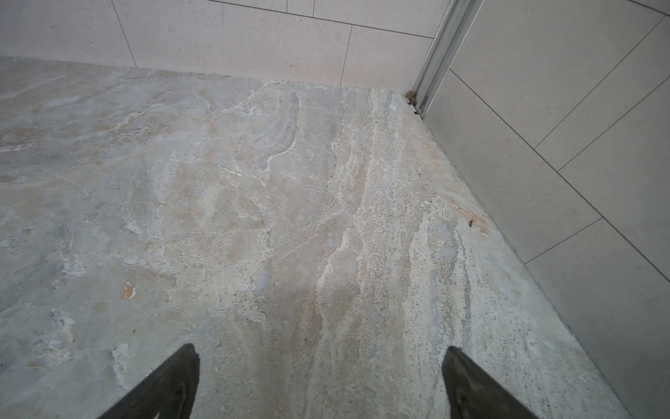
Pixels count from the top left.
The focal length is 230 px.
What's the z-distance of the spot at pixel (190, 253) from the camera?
183 mm
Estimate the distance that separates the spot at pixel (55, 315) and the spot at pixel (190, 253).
77 mm
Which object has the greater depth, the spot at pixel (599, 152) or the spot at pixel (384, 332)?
The spot at pixel (599, 152)
